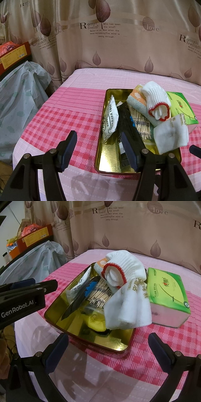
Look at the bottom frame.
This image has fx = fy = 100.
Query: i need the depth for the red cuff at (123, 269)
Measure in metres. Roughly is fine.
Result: 0.14 m
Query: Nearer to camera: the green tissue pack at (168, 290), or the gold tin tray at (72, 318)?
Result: The green tissue pack
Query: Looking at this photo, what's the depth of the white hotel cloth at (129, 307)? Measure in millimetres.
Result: 106 mm
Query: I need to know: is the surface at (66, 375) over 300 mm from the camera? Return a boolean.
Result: False
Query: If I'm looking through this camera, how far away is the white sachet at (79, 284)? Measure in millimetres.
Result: 220 mm
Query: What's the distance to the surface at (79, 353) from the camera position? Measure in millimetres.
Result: 160 mm
